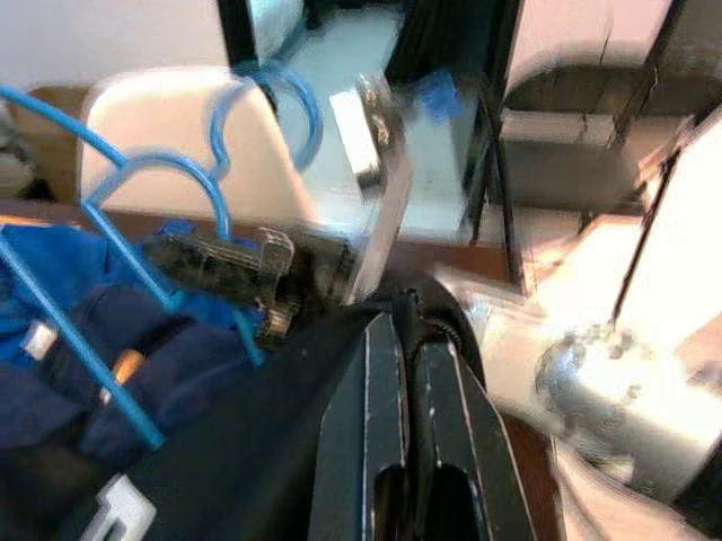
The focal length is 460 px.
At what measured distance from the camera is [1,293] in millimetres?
329

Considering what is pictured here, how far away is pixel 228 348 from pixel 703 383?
0.257 meters

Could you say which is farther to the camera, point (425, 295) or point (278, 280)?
point (278, 280)

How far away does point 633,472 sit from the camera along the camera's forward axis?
18.8cm

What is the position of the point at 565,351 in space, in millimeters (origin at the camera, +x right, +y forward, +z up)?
(92, 208, -38)

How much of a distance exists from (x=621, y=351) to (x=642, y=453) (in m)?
0.042

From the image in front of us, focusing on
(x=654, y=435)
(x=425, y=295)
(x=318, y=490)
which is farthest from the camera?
(x=654, y=435)

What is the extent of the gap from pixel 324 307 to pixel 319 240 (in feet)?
0.096

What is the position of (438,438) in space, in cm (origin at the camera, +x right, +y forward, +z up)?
(1.1, 6.7, -2.5)

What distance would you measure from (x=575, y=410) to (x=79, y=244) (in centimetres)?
36.9

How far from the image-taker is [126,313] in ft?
1.027

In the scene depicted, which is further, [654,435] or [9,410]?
[9,410]

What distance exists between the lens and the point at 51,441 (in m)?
0.256

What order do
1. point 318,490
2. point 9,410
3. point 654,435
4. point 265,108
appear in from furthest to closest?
1. point 265,108
2. point 9,410
3. point 654,435
4. point 318,490

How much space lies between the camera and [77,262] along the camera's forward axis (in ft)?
1.176

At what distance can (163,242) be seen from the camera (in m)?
0.199

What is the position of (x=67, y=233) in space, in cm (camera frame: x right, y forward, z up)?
(-23.8, 36.5, 2.7)

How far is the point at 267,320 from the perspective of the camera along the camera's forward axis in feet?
0.645

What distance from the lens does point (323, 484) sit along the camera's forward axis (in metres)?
0.063

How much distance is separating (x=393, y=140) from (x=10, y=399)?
0.886ft

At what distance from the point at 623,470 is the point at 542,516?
0.131 m

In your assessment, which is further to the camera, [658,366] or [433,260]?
[433,260]

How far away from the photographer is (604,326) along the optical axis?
0.207 meters
